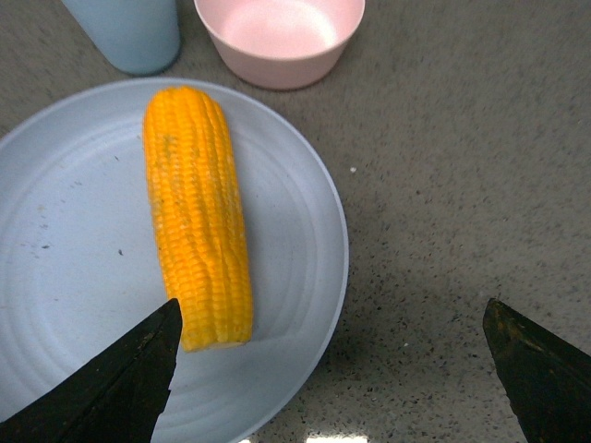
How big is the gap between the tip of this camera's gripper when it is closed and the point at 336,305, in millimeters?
104

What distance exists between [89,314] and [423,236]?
0.699 ft

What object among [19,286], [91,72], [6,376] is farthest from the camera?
[91,72]

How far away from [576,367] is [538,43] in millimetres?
344

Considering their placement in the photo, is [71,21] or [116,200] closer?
[116,200]

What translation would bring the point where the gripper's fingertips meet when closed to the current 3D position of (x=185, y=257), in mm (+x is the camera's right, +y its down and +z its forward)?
(-63, -7, 81)

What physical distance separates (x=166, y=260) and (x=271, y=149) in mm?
103

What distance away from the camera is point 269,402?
0.601ft

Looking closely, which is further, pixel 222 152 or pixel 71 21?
pixel 71 21

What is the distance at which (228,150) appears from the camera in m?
0.22

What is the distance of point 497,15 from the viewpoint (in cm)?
32.7

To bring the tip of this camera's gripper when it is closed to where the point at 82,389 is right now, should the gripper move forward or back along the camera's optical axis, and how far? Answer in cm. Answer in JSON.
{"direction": "back", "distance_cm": 3.3}

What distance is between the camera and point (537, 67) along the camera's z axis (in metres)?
0.31

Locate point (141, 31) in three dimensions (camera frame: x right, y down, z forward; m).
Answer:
(-0.100, -0.126, 0.237)

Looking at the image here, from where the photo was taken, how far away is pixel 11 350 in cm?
20.1

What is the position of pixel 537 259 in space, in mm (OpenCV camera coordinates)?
(163, 23, 246)

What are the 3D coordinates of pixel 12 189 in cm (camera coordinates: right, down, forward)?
(-17.1, -2.2, 21.9)

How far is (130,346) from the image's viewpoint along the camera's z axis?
0.259 ft

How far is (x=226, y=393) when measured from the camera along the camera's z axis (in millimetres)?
199

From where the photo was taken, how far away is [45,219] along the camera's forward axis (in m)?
0.23

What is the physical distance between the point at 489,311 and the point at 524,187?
207mm

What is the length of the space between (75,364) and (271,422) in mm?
114

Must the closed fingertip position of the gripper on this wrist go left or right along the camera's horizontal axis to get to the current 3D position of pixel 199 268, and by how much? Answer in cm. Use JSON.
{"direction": "left", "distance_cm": 5.5}

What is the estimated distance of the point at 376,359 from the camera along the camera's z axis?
0.719 ft

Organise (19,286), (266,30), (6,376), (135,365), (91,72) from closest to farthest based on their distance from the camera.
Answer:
1. (135,365)
2. (6,376)
3. (19,286)
4. (91,72)
5. (266,30)

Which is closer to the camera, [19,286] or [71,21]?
[19,286]
